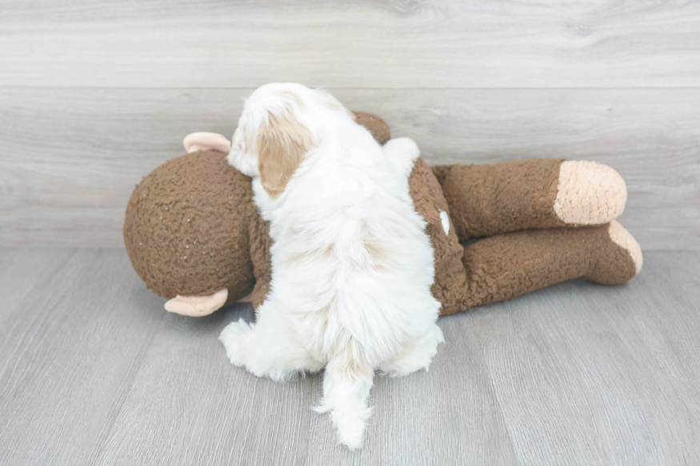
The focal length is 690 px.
[INFO] lens-to-brown stuffed animal distance: 67.1 centimetres
[INFO] the brown stuffed animal length estimate: 45.0 centimetres
[INFO] the brown stuffed animal measured width: 18.7 centimetres
